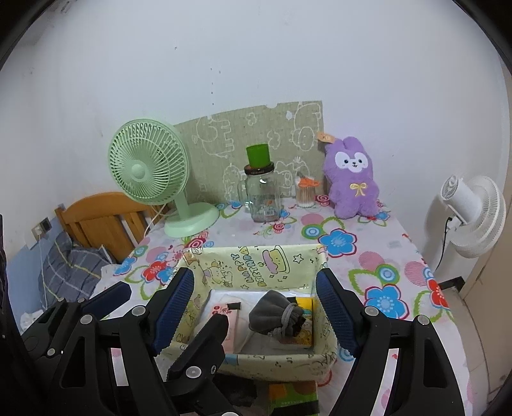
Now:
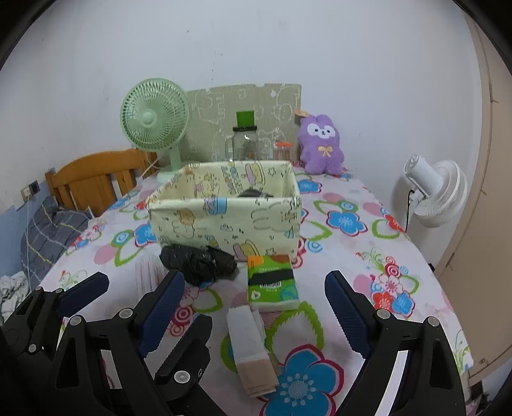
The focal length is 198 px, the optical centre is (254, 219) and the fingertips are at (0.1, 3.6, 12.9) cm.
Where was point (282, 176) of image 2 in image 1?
[312, 263]
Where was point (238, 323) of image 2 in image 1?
out of view
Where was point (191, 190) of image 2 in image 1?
[199, 277]
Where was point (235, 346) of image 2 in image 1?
out of view
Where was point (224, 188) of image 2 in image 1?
[239, 277]
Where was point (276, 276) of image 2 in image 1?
[298, 411]
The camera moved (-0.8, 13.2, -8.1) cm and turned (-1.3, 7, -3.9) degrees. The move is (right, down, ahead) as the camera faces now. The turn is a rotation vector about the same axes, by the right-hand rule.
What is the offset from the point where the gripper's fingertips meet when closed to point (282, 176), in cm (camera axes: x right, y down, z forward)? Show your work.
Same point in image 1: (312, 263)
Lens distortion: small
Corrected for the turn = (312, 263) rotated by (1.3, -7, 3.9) degrees = (283, 260)
Parallax in y = 260 - 176 = 84 px
Pixels from centre = 260 - 219 = 41 px
Depth = (focal length * move down - pixels from centre * move ahead) / parallax = (198 * 13.2 - 41 * (-8.1)) / 84 = (2613.6 - (-332.1)) / 84 = 2945.7 / 84 = 35.1 cm
Right of the camera: about 5.1 cm
Down from the camera: about -7.8 cm
Offset = (right, down, depth) - fingertips = (5.1, -7.8, 35.1) - (0.1, 3.6, 12.9) = (5.0, -11.4, 22.2) cm
Between the fingers? no
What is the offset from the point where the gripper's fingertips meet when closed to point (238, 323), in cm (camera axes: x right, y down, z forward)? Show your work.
Same point in image 1: out of view, so can't triangulate
Depth by eye: about 17.4 cm
Right of the camera: about -1.5 cm
Down from the camera: about 10.1 cm
Offset = (right, down, depth) - fingertips = (-1.5, 10.1, 17.4) - (0.1, 3.6, 12.9) = (-1.6, 6.5, 4.5) cm
Between the fingers? no
